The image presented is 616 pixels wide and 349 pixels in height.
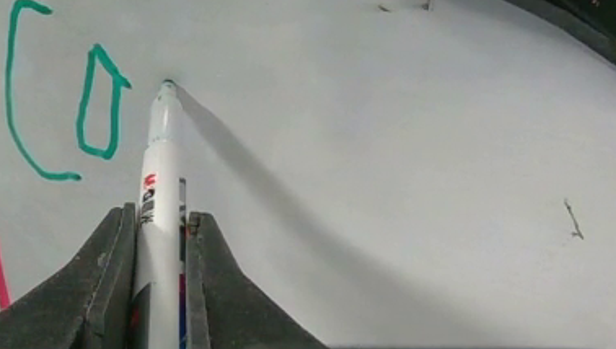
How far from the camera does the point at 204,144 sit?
19.0 cm

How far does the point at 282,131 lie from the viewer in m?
0.180

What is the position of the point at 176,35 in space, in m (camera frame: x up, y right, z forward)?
(0.035, -0.034, 0.175)

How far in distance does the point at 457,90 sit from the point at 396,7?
0.89 inches

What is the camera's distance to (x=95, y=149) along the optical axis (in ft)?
0.677

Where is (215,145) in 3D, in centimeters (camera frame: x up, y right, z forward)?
(0.8, -2.5, 18.9)

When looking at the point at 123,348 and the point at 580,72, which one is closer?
the point at 123,348

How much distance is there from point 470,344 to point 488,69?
0.077m

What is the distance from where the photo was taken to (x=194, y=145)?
191 millimetres

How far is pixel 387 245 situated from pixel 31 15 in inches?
4.53

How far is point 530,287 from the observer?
183mm

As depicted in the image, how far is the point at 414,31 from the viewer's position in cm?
15.7

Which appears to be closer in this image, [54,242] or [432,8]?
[432,8]

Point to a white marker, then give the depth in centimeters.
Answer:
(157, 167), 14.8 centimeters

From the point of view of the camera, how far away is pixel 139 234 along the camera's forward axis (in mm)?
129

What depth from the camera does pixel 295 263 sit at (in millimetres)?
201

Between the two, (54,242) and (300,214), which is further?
(54,242)
